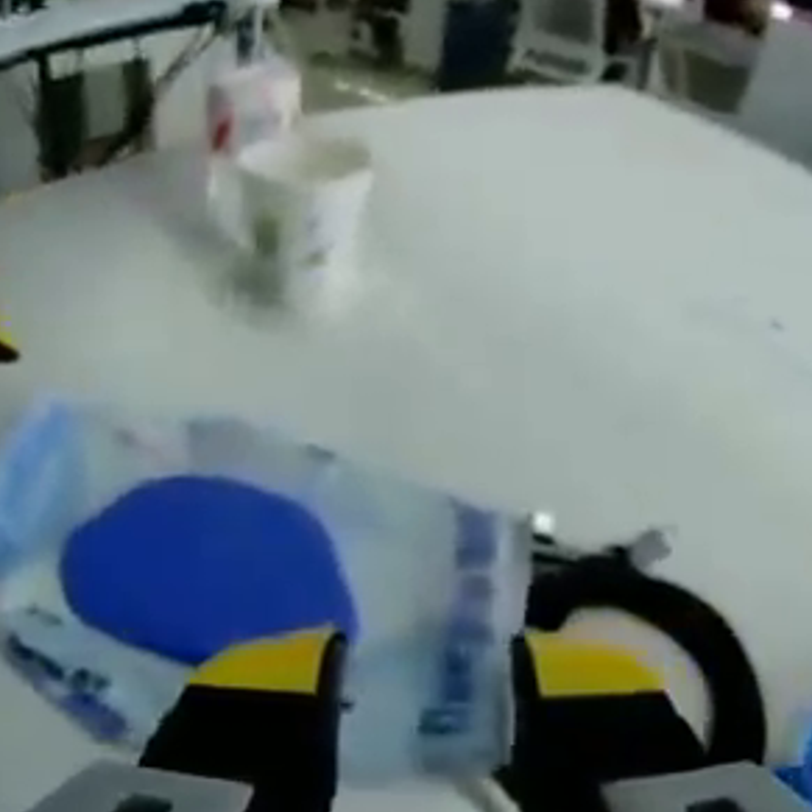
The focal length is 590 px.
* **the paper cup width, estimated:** 6.2 cm
